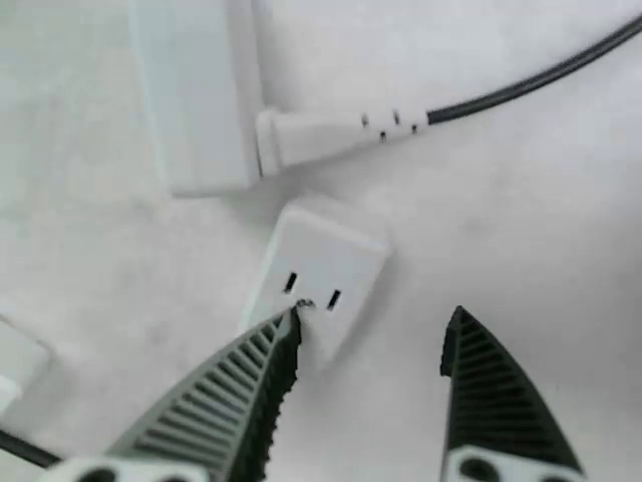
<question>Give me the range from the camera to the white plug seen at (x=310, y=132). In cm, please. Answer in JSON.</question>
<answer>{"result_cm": 10.4}</answer>
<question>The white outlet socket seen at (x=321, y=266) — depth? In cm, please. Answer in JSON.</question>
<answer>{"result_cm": 12.5}</answer>
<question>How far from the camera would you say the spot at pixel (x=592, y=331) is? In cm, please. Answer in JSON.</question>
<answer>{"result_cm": 13.7}</answer>
